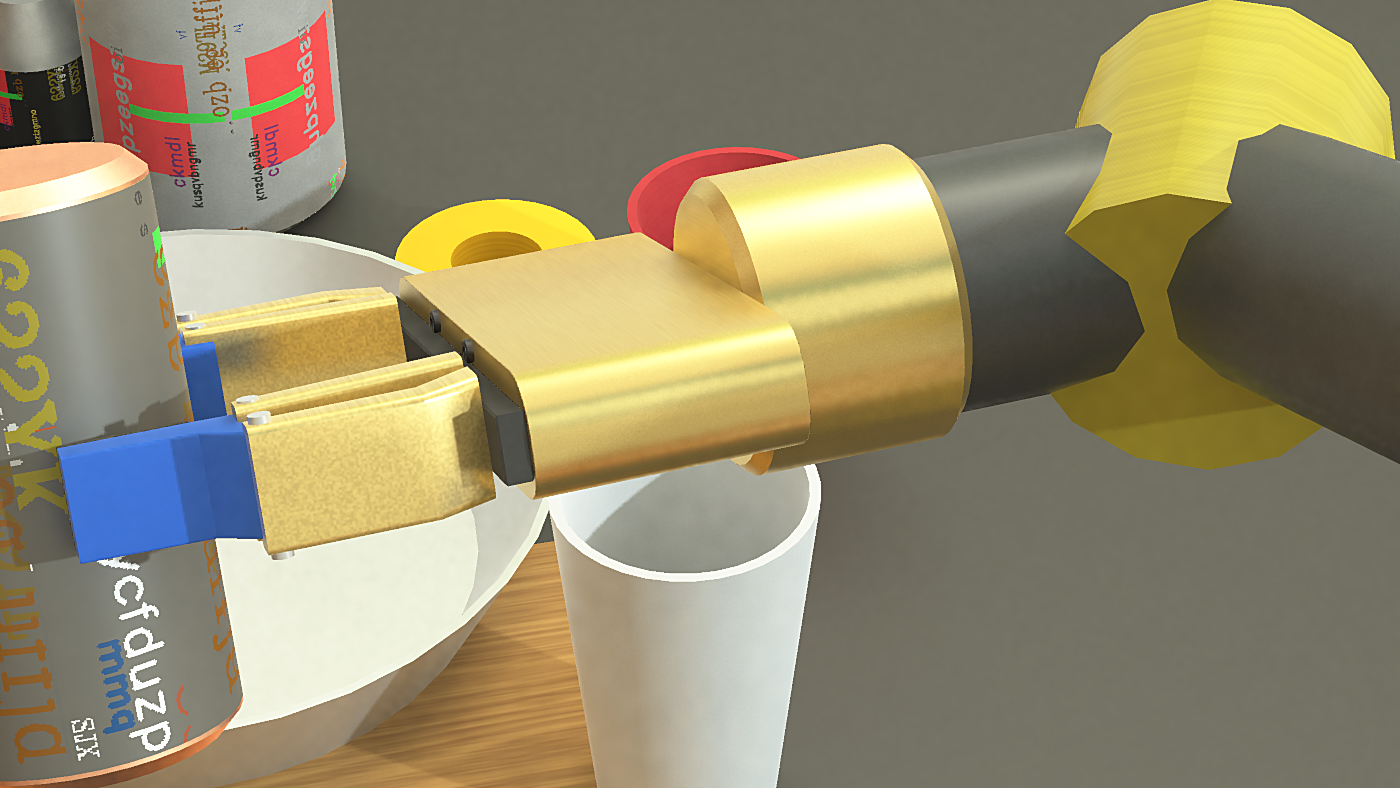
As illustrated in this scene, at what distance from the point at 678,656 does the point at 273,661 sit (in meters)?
0.168

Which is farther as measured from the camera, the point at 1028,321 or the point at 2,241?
the point at 1028,321

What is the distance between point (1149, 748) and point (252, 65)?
1.265 ft

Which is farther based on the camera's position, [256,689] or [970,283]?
[256,689]

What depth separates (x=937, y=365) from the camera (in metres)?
0.670

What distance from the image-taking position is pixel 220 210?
3.655 feet

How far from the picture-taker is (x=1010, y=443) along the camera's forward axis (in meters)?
1.044

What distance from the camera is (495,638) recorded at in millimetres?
971

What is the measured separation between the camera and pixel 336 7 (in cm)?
125.5

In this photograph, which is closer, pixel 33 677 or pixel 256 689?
pixel 33 677

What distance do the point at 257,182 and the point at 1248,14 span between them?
481mm

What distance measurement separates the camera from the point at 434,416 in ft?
2.013

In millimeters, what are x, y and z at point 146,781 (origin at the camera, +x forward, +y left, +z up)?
(909, 158, -110)

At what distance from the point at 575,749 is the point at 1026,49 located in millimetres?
412

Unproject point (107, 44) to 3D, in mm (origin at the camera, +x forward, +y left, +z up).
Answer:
(1083, 201, 119)

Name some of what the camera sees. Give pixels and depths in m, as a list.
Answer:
- cup (687,638): 0.837 m

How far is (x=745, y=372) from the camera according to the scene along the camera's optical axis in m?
0.623

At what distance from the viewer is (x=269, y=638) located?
965 mm
